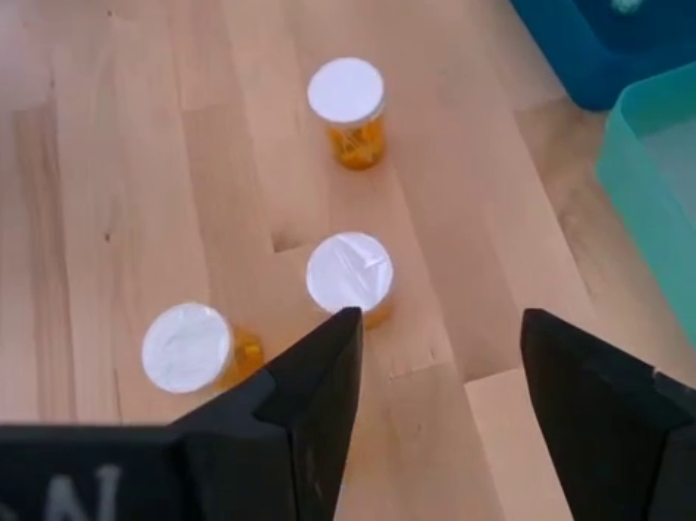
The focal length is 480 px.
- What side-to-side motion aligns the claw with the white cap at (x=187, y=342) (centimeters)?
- 11.7 centimeters left
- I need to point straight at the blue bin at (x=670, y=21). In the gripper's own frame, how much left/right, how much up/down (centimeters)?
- 19.7 centimeters right, then 9.8 centimeters up
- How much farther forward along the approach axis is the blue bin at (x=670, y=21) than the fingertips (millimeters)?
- 311 millimeters
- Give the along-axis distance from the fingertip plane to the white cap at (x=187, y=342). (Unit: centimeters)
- 11.1 centimeters
